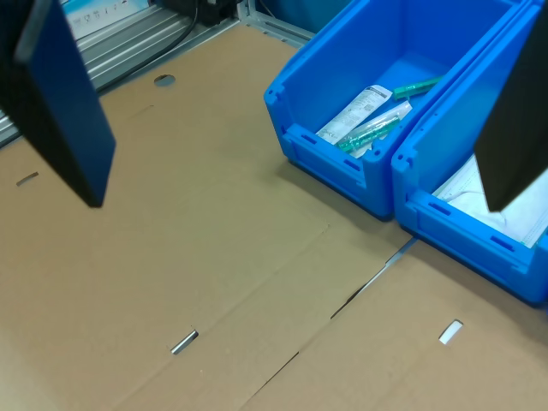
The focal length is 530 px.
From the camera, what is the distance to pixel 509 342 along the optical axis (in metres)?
0.45

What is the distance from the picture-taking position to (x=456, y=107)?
1.554 feet

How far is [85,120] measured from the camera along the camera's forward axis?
0.10 m

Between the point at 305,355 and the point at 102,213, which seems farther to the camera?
the point at 102,213

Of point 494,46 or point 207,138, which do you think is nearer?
point 494,46

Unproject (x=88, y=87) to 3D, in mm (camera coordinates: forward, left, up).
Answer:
(108, 38, 24)

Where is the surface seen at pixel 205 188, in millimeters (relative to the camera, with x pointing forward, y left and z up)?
(606, 81, 18)

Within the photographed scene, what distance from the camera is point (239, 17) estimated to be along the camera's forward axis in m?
0.85

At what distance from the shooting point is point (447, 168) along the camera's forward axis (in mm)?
530

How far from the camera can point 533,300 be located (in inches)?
17.80

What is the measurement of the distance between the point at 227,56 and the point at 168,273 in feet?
1.30

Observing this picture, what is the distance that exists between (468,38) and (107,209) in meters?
0.46

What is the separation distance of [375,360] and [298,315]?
78 mm

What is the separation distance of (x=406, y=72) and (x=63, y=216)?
446 millimetres

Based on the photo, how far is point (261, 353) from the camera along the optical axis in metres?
0.46

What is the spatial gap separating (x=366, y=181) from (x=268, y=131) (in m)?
0.20

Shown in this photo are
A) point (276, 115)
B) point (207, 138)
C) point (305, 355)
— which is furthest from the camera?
point (207, 138)

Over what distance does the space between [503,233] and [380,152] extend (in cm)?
13.6

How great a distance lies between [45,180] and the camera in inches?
25.20

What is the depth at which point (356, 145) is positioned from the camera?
603mm

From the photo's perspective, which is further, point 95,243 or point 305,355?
point 95,243

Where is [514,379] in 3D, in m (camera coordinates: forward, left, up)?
(0.425, -0.189, -0.140)

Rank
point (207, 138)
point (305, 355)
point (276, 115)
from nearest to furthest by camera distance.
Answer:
point (305, 355) → point (276, 115) → point (207, 138)
